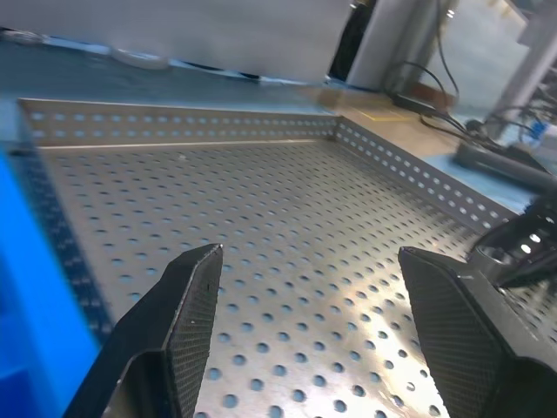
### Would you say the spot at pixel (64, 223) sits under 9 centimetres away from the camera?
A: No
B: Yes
A

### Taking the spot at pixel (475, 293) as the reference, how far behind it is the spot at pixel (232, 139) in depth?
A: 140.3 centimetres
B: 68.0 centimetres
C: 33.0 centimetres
C

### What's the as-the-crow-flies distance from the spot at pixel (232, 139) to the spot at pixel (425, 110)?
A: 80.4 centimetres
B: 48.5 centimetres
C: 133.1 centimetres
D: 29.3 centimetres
A

